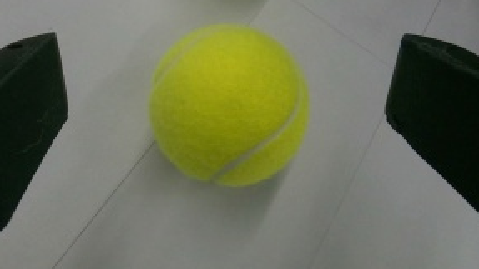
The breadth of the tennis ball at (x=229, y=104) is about 6.1 cm.
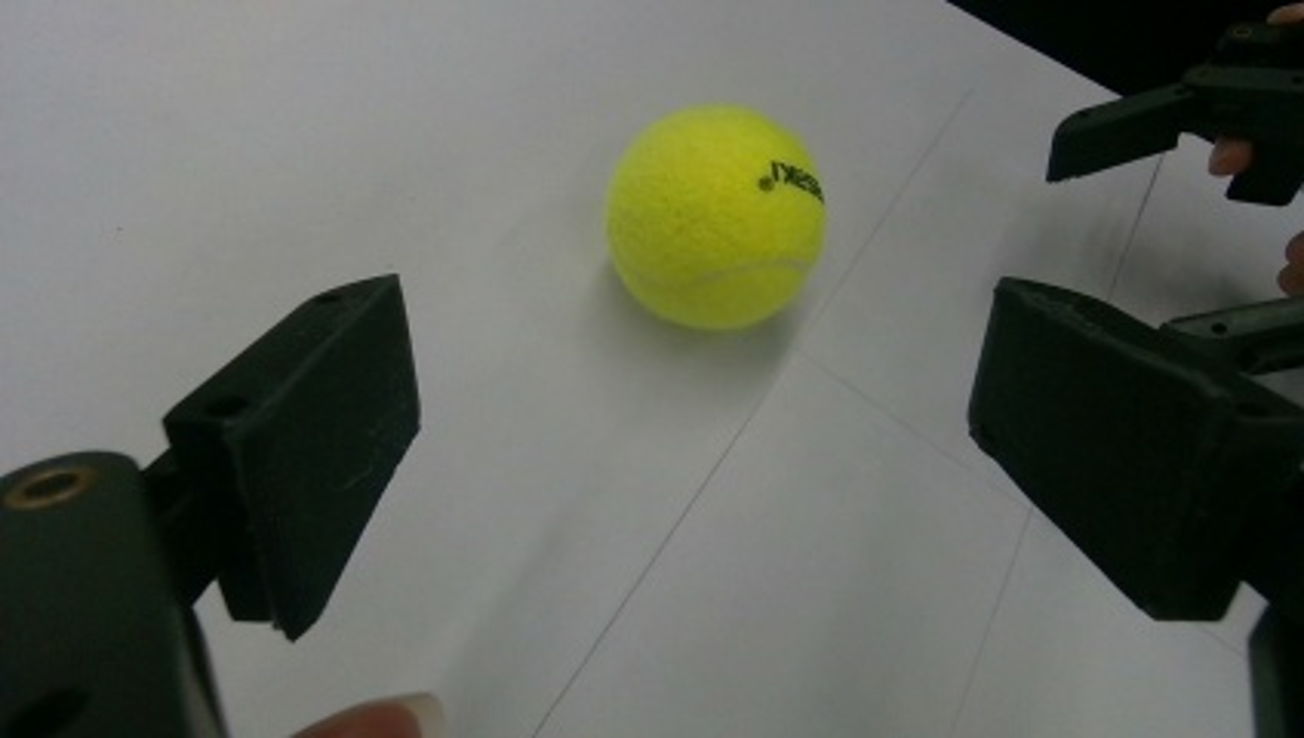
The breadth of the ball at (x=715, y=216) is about 6.2 cm.
